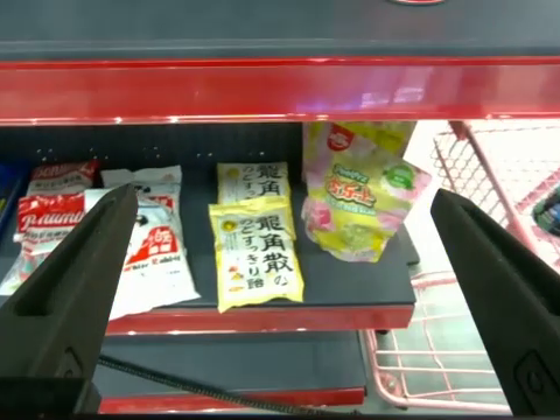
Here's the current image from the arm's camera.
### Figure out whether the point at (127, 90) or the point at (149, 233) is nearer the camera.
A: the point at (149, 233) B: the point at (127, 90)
B

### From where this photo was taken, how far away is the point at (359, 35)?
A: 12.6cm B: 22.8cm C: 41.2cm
B

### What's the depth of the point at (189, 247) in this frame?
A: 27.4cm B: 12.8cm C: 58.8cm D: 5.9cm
C

